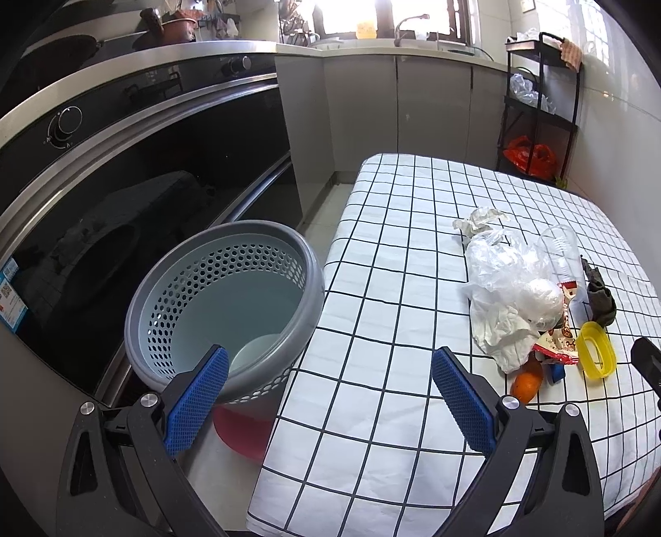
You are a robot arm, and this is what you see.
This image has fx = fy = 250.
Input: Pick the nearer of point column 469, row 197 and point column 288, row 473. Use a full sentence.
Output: Between point column 469, row 197 and point column 288, row 473, the one more in the foreground is point column 288, row 473.
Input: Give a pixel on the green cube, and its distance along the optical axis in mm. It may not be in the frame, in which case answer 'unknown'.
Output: unknown
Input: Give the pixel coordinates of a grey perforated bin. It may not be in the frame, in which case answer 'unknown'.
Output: column 225, row 306
